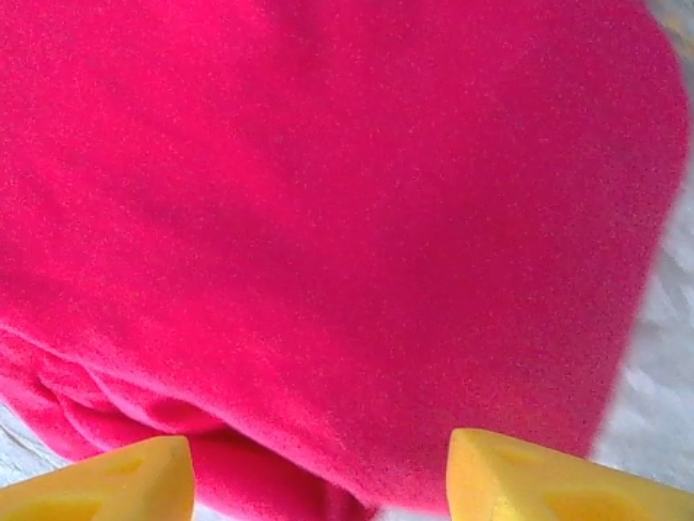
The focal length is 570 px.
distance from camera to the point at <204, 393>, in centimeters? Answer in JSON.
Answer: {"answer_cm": 15.0}
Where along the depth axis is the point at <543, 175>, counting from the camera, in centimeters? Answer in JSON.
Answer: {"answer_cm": 15.2}
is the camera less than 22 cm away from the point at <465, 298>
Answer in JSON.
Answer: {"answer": true}
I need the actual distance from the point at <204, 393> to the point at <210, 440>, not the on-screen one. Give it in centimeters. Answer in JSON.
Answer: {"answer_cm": 1.9}
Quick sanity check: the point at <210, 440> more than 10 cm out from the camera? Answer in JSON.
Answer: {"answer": true}
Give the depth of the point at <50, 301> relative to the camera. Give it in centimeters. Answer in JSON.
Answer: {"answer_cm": 16.3}
